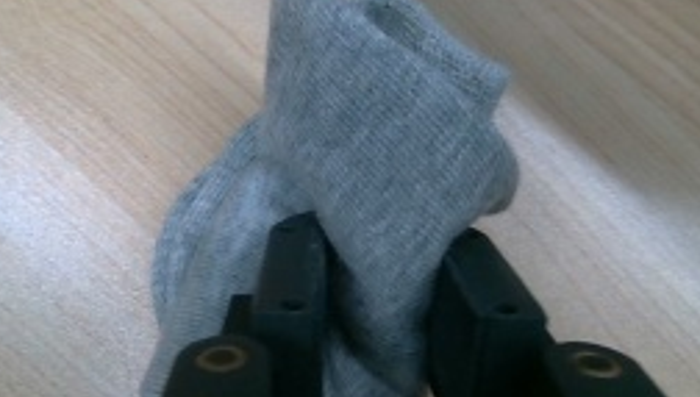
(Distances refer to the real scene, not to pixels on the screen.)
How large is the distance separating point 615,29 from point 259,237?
0.297 ft

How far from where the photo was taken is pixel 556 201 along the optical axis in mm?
129

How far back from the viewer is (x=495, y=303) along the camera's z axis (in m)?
0.07

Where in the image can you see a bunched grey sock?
(387, 162)

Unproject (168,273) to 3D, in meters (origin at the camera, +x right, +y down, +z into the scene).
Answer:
(-0.032, 0.013, 0.105)

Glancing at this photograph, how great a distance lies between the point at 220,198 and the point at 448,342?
0.148 ft

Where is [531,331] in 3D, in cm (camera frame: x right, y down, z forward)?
(2.1, 1.6, 7.1)

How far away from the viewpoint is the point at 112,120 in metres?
0.12

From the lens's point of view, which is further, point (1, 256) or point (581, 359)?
point (1, 256)

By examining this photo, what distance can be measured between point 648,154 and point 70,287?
124 mm

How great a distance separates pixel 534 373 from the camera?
7.0cm

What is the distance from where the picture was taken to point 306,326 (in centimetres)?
7.0

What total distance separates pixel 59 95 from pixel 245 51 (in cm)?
4.0

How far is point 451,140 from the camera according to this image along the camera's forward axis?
0.08 m

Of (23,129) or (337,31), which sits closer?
(337,31)

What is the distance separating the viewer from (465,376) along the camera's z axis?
74 mm

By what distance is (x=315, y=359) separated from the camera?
71 mm

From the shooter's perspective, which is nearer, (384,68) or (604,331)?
(384,68)
